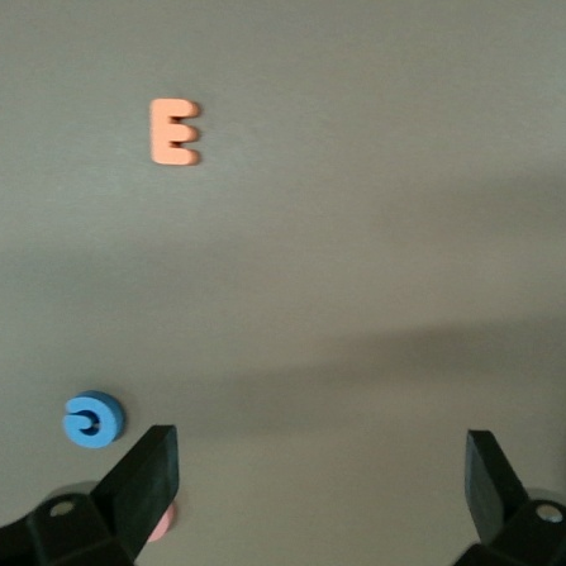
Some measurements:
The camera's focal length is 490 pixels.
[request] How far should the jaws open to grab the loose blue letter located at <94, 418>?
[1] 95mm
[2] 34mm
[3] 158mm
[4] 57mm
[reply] 2
